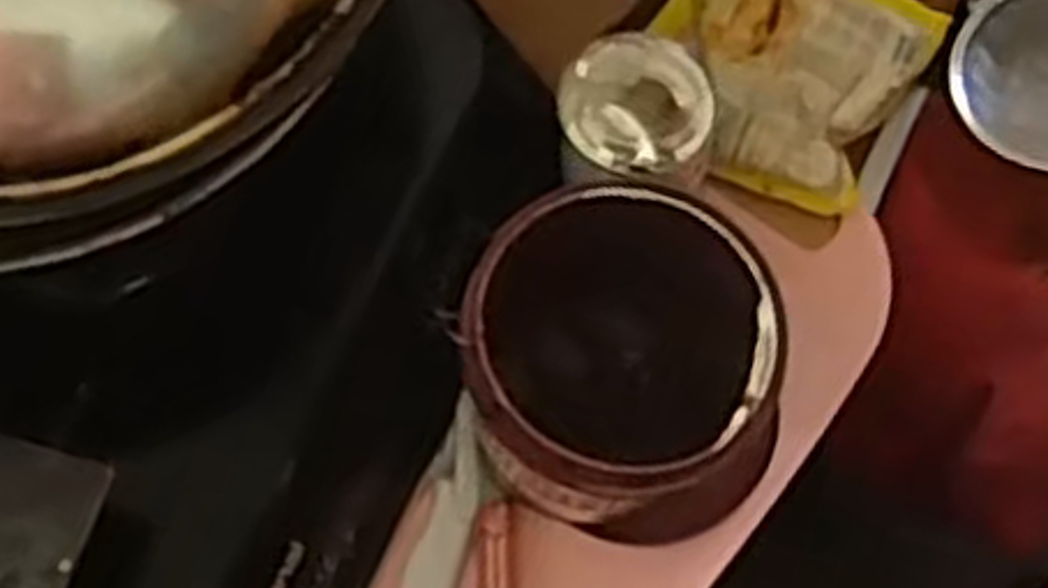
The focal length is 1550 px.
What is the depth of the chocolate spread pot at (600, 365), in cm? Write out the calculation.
Edges: (625, 182), (625, 544)
Real span ~ 16.4 cm
Apparent span = 544 - 182 = 362 px
Distance from the camera = focal length * real span / apparent span = 1550 * 16.4 / 362 = 70.2 cm
